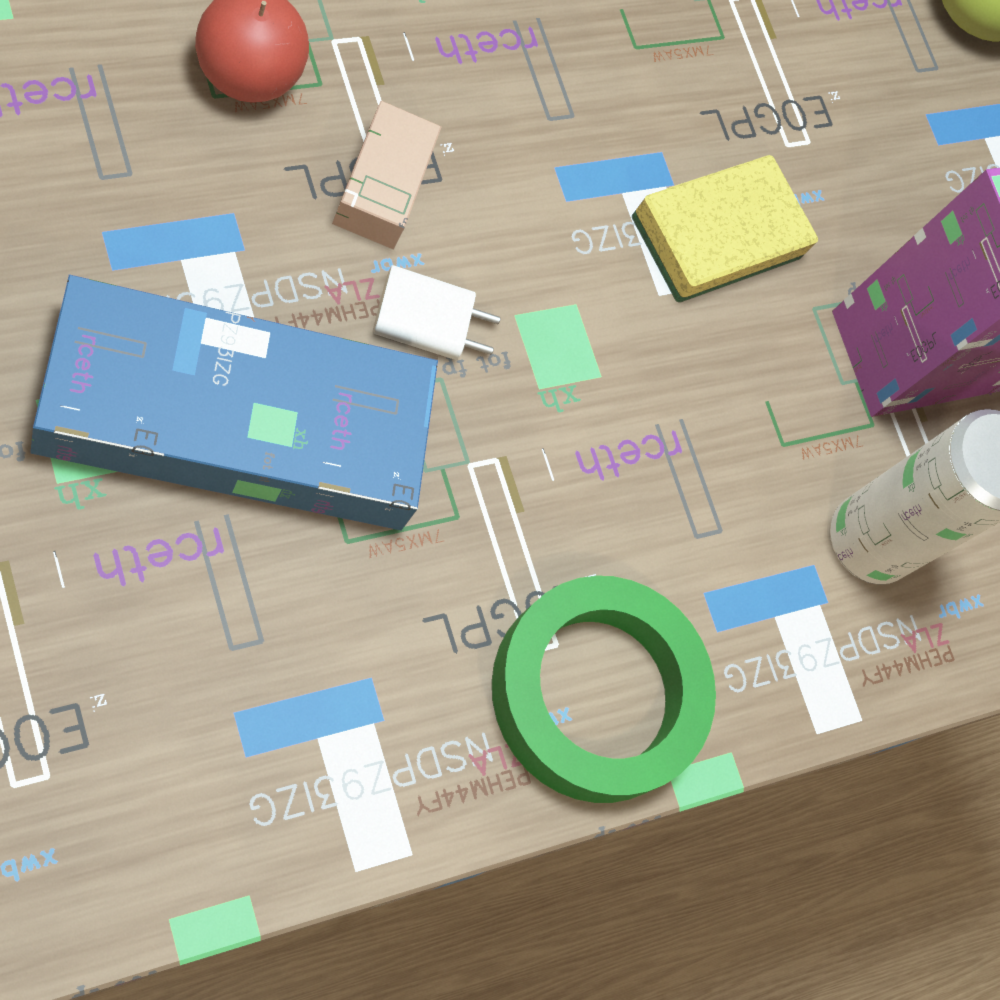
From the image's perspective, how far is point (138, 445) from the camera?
796 mm

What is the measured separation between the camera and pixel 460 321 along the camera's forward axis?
0.893 meters

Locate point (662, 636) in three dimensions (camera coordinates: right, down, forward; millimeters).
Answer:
(83, 69, 855)

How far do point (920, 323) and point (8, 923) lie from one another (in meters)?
0.551

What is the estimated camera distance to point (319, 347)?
840 millimetres

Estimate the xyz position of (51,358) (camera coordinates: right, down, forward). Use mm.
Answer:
(-213, -67, 797)

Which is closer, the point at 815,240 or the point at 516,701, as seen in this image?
the point at 516,701

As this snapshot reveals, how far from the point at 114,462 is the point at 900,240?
493 mm

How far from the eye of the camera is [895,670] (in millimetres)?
916

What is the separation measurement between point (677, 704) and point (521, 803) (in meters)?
0.095

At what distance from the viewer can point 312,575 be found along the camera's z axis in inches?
32.95

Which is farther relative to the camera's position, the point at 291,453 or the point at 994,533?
the point at 994,533

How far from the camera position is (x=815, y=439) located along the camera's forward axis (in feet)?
3.117

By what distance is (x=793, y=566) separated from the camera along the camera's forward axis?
3.014 ft

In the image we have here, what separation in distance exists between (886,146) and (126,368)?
0.501m

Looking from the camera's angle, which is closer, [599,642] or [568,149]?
[599,642]

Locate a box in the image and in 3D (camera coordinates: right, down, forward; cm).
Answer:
(235, 405), at (-12.9, -4.6, 81.7)

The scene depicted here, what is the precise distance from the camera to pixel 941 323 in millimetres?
889

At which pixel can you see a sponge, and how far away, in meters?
(723, 228), 0.950 meters
